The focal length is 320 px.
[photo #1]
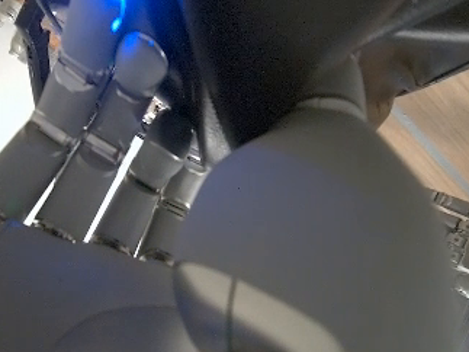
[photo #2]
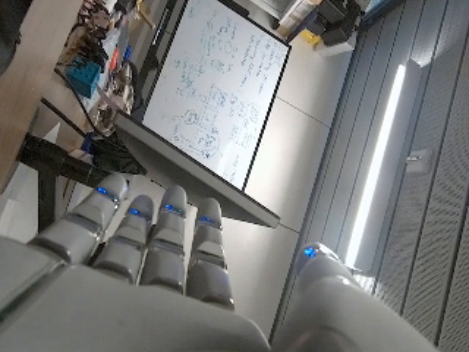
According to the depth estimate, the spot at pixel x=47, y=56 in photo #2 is 0.46 meters from the camera.
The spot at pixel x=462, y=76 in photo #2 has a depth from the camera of 1.83 meters.
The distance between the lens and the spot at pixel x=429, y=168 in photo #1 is 0.73 meters.
